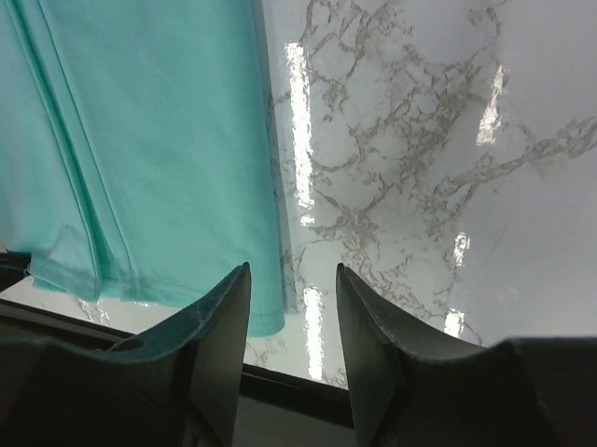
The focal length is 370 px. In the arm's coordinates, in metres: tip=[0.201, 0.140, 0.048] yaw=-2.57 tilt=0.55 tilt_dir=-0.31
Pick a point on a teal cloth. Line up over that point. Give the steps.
Teal cloth: at (137, 188)
Spot straight below the gripper: (322, 232)
Error right in the image ≈ -0.114 m
Error up in the image ≈ 0.011 m
Image right, in the arm's axes = (cos(yaw), sin(yaw)) = (cos(-2.57), sin(-2.57)) = (-0.841, -0.541)
Image up, in the arm's axes = (-sin(yaw), cos(yaw)) = (0.541, -0.841)
Move = error right × image right + error up × image up = -0.114 × (-0.841, -0.541) + 0.011 × (0.541, -0.841) = (0.102, 0.052) m
New position = tip + move = (0.201, 0.140) + (0.102, 0.052) = (0.303, 0.192) m
Length of the move = √(0.102² + 0.052²) = 0.114 m
Lined up before the move (within 0.02 m)? 0.114 ≥ 0.02, so no
